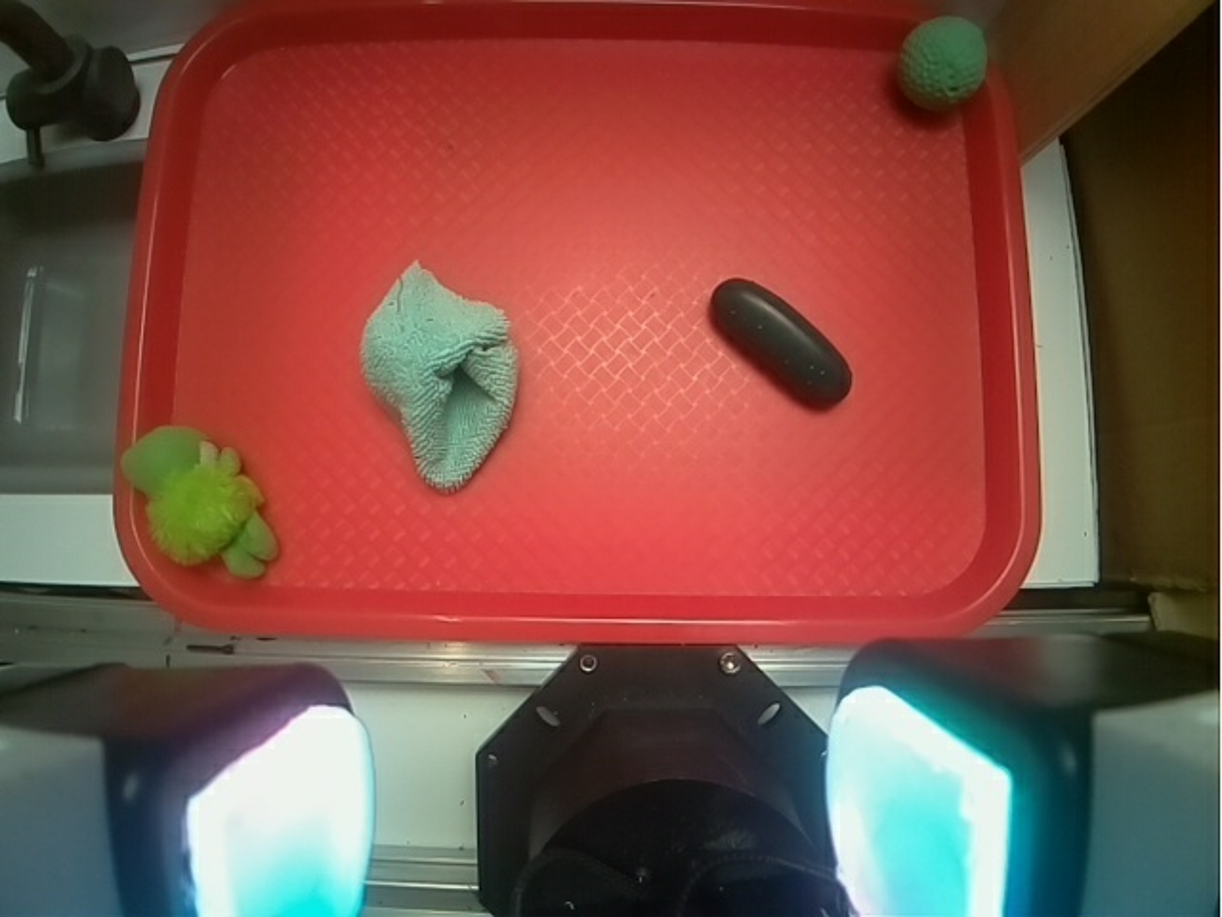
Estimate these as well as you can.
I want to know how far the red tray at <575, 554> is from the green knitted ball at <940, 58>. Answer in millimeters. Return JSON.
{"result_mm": 282}
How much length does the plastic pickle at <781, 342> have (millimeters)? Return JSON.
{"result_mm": 75}
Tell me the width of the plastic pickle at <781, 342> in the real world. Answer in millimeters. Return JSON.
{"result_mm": 29}
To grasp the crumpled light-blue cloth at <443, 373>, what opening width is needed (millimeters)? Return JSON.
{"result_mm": 73}
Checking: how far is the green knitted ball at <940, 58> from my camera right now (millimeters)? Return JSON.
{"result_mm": 268}
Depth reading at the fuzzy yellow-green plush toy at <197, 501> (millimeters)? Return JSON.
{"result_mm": 271}
